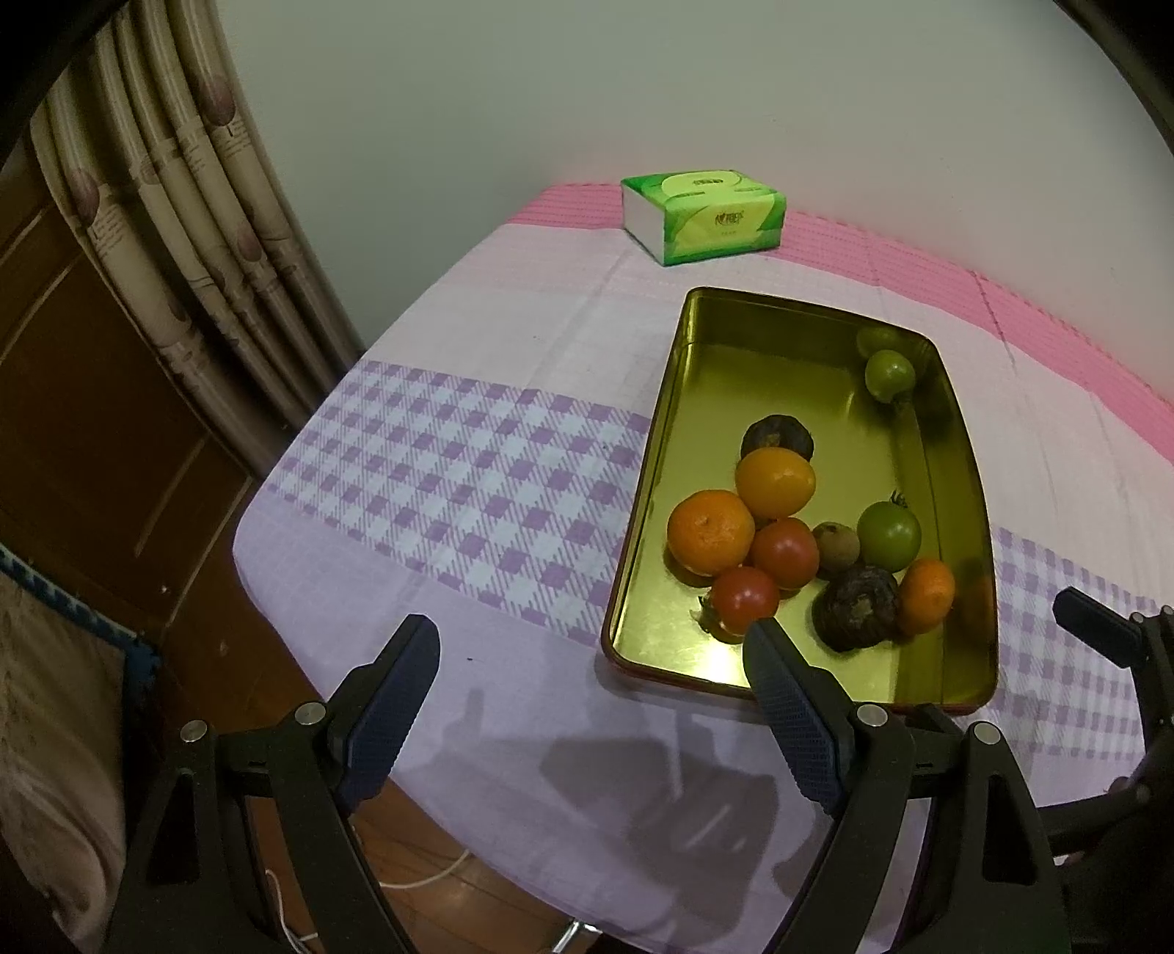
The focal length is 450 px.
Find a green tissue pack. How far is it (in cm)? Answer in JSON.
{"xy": [687, 216], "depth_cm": 32.5}
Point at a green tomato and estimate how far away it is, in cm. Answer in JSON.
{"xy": [886, 528], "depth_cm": 18.4}
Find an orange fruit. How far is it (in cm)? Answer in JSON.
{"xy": [711, 525], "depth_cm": 19.3}
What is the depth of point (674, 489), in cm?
24.0
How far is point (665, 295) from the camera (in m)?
0.339
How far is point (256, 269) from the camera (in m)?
0.670
